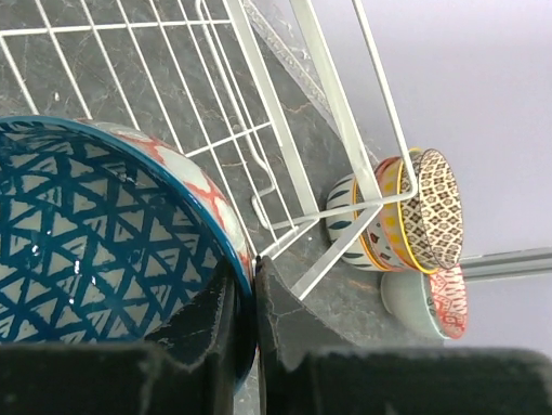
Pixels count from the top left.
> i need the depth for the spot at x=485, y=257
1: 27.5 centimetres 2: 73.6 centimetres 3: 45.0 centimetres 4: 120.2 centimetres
2
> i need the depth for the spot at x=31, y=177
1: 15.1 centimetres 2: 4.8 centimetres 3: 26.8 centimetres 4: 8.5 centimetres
1
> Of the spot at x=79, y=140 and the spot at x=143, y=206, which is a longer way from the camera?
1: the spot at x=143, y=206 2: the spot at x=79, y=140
1
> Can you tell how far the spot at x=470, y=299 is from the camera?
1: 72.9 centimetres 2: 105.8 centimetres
1
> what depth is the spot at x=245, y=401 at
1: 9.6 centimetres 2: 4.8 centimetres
1
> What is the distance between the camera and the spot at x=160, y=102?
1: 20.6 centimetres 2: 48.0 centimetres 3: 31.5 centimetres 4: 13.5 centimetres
3
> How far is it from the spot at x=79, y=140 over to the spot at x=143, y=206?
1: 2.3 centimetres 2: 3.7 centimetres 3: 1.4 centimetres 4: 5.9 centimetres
2
